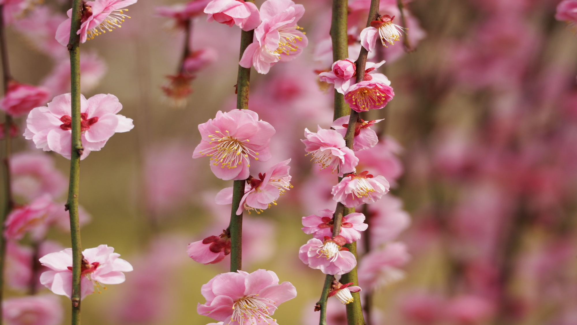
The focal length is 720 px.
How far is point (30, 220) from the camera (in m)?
0.244
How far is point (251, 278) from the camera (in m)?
0.179
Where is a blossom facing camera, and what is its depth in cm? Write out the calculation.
Position in the image: (91, 123)
Edge pixels: (24, 131), (131, 118)
Span in the image = √((131 - 24)² + (131 - 118)²) = 108 px
True span ≈ 2.9 cm
Depth = focal length · true span / span in the image = 720 · 2.9 / 108 = 19.3 cm
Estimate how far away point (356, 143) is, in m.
0.181
